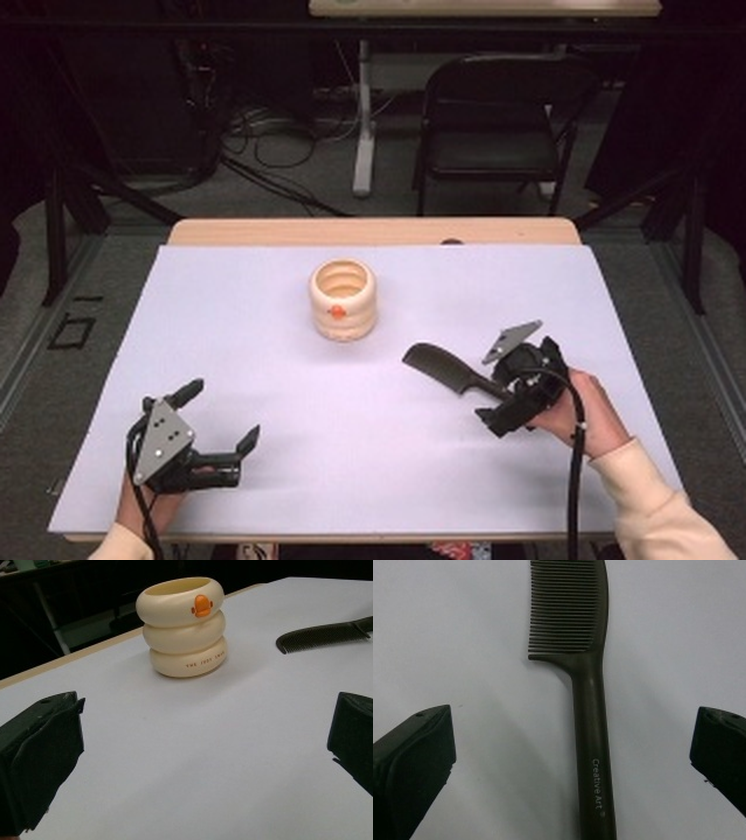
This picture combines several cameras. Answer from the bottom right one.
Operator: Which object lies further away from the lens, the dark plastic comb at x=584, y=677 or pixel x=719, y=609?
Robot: Pixel x=719, y=609 is deeper.
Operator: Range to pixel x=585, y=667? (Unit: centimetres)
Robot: Pixel x=585, y=667 sits about 14.9 centimetres away.
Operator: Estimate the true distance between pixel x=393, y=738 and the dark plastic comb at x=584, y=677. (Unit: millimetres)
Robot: 104 millimetres or so.
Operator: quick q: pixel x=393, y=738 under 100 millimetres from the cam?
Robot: yes
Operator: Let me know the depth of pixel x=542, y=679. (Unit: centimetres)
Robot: 15.6 centimetres from the camera.
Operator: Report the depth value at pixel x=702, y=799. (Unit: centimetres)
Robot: 16.3 centimetres from the camera.
